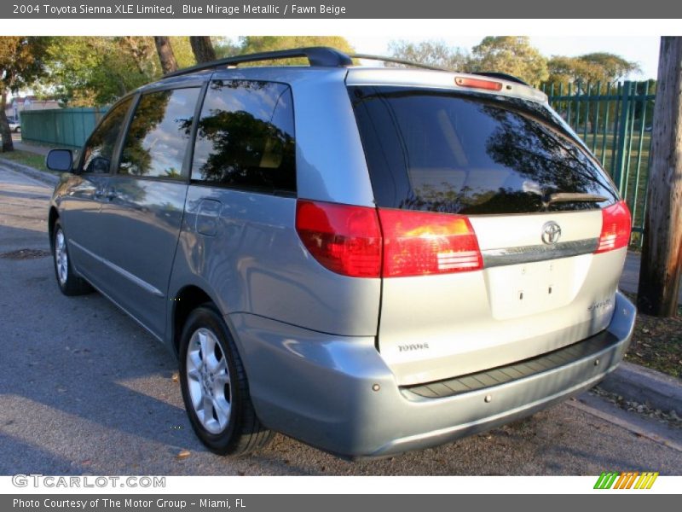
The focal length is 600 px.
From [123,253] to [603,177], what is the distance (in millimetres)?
3067

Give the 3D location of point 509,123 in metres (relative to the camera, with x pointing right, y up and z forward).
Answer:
(0.80, 0.63, 2.84)

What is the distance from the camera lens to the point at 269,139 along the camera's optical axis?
2744 millimetres

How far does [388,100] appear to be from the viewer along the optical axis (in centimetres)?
248

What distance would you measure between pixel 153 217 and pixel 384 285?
1860 millimetres

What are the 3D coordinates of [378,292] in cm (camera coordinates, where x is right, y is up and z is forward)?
(14, -14, 226)

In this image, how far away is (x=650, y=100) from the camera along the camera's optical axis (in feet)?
24.6

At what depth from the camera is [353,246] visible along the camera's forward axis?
2.27m

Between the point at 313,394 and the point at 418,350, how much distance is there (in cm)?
45

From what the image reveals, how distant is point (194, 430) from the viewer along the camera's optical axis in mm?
3240

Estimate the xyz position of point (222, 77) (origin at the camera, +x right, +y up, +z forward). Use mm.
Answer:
(-645, 969, 3229)

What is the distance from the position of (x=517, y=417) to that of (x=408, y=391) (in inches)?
24.4

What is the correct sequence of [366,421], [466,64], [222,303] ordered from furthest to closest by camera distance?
1. [466,64]
2. [222,303]
3. [366,421]

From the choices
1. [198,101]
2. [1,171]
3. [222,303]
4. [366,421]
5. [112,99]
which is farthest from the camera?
[112,99]

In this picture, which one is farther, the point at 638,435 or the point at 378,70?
the point at 638,435

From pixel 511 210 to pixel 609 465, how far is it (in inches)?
60.9

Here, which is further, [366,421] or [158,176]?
[158,176]

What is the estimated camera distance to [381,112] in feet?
8.00

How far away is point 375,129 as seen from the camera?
239 cm

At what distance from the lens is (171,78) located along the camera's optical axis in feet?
12.9

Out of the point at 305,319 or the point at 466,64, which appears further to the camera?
the point at 466,64

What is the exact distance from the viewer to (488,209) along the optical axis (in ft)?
8.09

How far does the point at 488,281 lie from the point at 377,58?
1350mm
